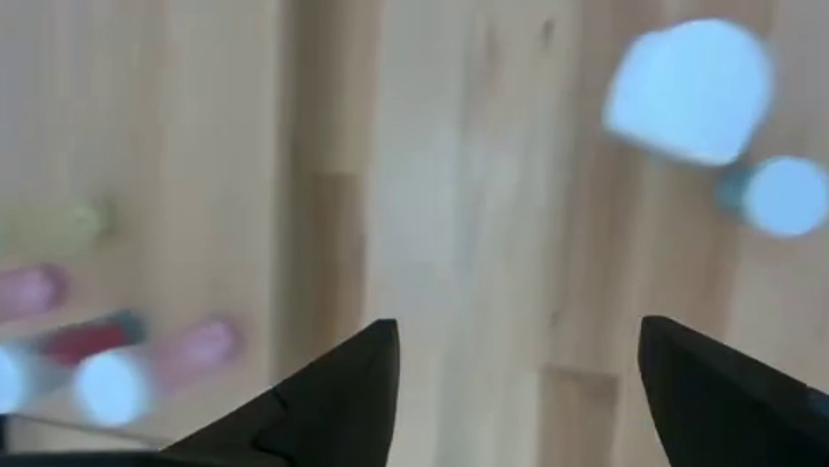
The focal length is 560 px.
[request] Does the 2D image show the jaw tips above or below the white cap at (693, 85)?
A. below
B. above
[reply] A
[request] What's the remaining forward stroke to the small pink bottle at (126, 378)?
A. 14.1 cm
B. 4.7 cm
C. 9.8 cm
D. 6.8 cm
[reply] D
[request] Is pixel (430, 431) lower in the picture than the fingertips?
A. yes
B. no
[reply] A
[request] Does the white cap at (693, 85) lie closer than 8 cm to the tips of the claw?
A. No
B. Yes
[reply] A
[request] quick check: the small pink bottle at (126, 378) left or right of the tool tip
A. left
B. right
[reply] A
